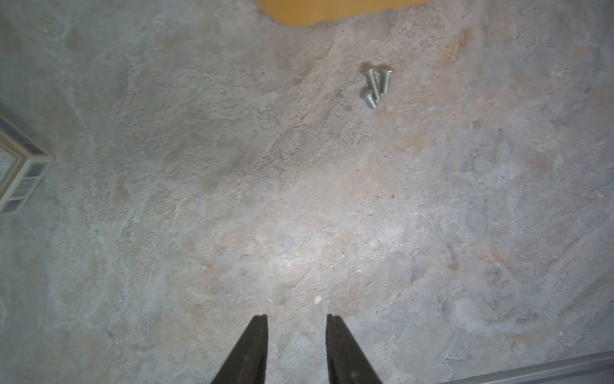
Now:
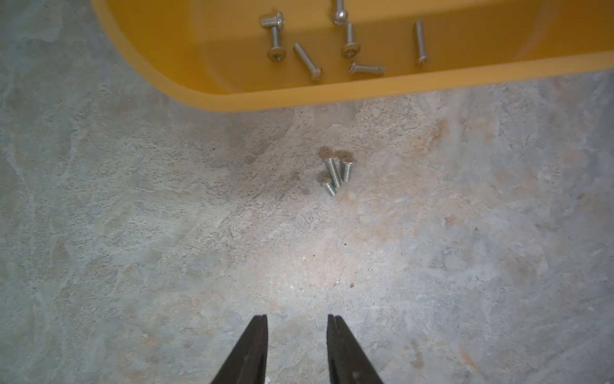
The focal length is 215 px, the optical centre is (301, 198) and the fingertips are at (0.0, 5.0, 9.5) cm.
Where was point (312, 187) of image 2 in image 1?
[354, 103]
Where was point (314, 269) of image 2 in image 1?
[358, 184]
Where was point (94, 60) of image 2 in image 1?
out of view
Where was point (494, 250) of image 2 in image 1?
[516, 149]
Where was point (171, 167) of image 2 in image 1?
[224, 95]
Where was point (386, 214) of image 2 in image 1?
[421, 123]
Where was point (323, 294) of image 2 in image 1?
[367, 208]
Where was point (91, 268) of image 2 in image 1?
[151, 205]
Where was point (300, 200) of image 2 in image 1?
[344, 116]
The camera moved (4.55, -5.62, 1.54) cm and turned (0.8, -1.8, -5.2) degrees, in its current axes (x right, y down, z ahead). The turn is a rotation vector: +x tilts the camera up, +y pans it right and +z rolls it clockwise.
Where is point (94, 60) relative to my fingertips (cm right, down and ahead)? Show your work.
Match in image 1: out of view, so can't triangulate
Estimated depth ≈ 14.0 cm
Right of the camera ≈ -13.4 cm
Down from the camera ≈ -8.4 cm
Offset = (right, down, depth) − fingertips = (-13.4, -8.4, 14.0) − (0.0, 5.0, 9.5) = (-13.4, -13.4, 4.5) cm
Between the fingers? no
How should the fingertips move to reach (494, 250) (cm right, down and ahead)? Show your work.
Match in image 1: (516, 149)
Lens distortion: small, but non-square pixels can throw off triangulation
Estimated depth ≈ 16.1 cm
Right of the camera ≈ 14.6 cm
Down from the camera ≈ 3.6 cm
Offset = (right, down, depth) − fingertips = (14.6, 3.6, 16.1) − (0.0, 5.0, 9.5) = (14.6, -1.4, 6.6) cm
Between the fingers? no
